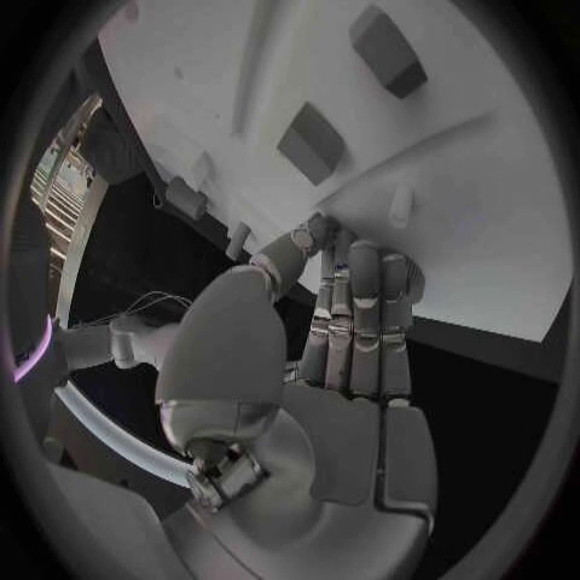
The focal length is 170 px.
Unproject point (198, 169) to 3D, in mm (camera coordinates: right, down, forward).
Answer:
(-87, -89, 122)

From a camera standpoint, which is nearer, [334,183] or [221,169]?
[334,183]

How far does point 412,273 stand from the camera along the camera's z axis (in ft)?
0.327

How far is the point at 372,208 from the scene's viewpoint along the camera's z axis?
87mm

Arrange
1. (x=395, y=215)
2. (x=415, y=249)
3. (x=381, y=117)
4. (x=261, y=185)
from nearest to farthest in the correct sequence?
1. (x=381, y=117)
2. (x=395, y=215)
3. (x=415, y=249)
4. (x=261, y=185)

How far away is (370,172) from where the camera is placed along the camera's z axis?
0.069 metres

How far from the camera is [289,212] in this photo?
13.8cm

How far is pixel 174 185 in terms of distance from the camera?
180 millimetres

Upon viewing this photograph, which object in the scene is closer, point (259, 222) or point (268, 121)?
point (268, 121)

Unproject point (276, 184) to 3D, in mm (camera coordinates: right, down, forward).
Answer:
(-13, -64, 114)

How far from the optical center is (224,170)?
13.0 cm

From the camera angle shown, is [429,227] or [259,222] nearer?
[429,227]

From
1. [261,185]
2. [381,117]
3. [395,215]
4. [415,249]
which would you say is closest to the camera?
[381,117]

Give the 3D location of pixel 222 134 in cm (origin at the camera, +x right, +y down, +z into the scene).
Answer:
(-4.9, -8.8, 9.0)

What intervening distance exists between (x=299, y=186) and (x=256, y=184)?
44 mm

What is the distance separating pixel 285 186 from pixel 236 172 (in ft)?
0.168

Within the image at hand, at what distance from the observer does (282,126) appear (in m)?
0.068

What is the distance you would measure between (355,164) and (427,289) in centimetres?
10.9

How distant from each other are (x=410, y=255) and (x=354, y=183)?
0.059 metres

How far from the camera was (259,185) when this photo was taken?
0.414ft

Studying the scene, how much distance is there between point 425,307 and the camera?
0.436 ft

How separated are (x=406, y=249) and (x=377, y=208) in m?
0.034
